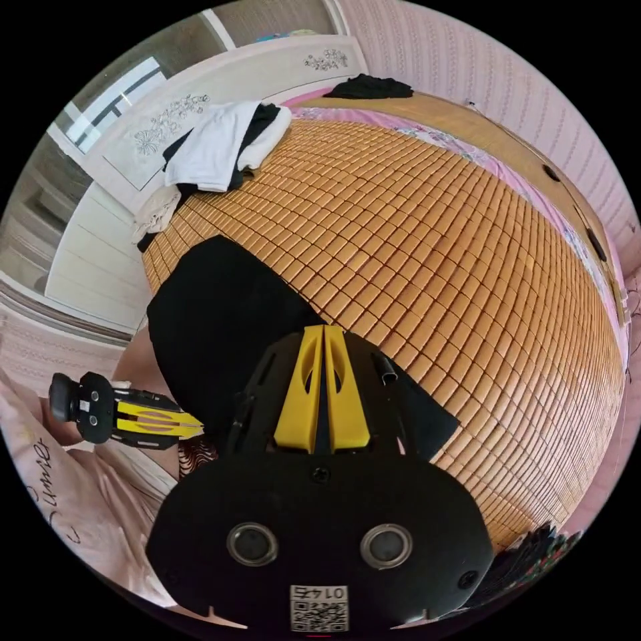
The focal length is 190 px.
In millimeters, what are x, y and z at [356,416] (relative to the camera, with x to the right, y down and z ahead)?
(13, 34, 66)

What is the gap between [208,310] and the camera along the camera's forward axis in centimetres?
29.4

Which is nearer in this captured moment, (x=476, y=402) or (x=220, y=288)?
(x=476, y=402)

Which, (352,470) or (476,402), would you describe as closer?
(352,470)

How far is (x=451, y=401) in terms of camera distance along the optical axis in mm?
191

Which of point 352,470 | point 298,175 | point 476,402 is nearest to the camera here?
point 352,470

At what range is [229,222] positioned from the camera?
1.179 feet

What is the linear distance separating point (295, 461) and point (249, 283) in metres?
0.288

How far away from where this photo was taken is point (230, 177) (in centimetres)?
32.1

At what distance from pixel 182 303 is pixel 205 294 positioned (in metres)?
0.069

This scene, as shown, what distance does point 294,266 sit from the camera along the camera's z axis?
29.3cm

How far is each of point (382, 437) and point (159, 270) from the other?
62.0 centimetres

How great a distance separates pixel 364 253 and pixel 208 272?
0.950ft

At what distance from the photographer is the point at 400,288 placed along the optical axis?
0.814ft

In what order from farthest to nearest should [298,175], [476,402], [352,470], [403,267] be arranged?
[298,175], [403,267], [476,402], [352,470]

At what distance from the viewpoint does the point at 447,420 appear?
0.184 m

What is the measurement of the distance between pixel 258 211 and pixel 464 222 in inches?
16.25

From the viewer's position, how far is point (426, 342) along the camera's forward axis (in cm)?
22.0

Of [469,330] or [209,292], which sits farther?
[209,292]

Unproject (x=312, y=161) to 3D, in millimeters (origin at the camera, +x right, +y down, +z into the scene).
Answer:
(-23, -409, 355)

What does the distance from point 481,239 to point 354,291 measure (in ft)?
0.820

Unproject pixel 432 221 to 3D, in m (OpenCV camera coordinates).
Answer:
(0.190, -0.183, 0.260)

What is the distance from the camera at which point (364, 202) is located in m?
0.297
